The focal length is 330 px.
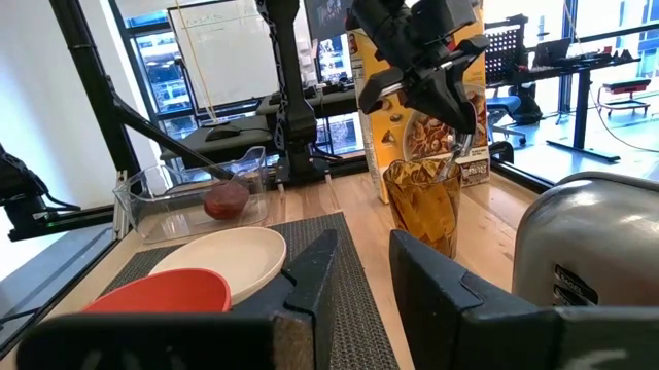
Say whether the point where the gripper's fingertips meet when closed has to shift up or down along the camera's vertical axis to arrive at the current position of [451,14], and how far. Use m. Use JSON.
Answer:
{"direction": "up", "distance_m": 0.189}

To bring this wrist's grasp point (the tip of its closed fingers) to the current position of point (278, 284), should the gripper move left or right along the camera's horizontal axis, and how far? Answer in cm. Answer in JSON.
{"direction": "left", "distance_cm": 2.2}

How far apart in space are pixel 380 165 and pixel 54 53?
354.5 cm

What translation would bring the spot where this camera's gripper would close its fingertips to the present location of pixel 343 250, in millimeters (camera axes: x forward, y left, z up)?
(365, -1, -74)

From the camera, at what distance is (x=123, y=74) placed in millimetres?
3159

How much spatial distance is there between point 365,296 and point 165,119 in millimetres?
3791

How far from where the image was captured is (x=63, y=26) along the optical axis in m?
0.60

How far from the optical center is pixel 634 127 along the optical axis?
3429mm

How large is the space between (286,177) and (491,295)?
715 mm

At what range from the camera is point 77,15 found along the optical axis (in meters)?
0.60

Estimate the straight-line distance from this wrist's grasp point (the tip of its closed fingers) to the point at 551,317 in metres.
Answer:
0.07

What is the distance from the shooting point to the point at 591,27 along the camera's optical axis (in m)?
3.37

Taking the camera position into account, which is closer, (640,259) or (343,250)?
(640,259)

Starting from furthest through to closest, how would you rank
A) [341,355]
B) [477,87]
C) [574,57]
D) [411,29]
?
[574,57] → [477,87] → [411,29] → [341,355]

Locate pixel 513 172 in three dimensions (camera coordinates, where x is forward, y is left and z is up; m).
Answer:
(0.603, -0.323, 0.024)

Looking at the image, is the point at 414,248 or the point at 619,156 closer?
the point at 414,248

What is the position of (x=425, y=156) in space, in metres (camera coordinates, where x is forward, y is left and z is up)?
(0.585, -0.158, 0.050)

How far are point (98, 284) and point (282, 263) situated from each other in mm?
282

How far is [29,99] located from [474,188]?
383.8 cm

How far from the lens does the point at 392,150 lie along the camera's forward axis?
573 mm

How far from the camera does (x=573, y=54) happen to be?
2.81 metres

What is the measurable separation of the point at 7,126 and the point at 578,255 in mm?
3816

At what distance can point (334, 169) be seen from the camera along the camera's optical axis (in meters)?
0.79

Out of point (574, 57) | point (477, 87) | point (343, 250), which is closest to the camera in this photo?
point (343, 250)

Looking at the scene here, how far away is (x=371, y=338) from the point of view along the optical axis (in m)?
0.32

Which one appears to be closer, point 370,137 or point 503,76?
point 370,137

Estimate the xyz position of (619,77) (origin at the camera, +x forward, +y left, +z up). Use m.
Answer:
(3.580, -3.075, 1.168)
